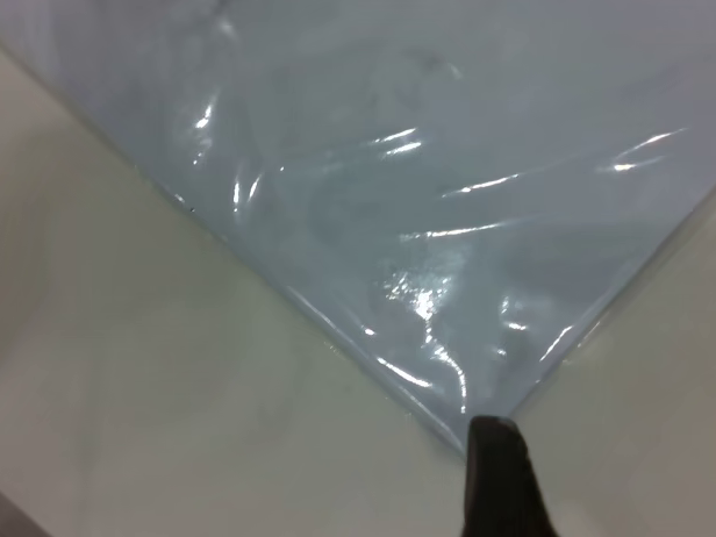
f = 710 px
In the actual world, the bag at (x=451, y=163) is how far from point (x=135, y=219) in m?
0.146
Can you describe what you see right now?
A shiny, bluish-grey plastic sheet or bag lies on a pale surface, with one corner pointing toward a dark gripper finger at the bottom edge.
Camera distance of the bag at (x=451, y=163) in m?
0.300
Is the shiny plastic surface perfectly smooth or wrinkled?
Slightly wrinkled
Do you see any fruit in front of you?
No, there isn't any.
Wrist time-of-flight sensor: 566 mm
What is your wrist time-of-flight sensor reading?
566 mm
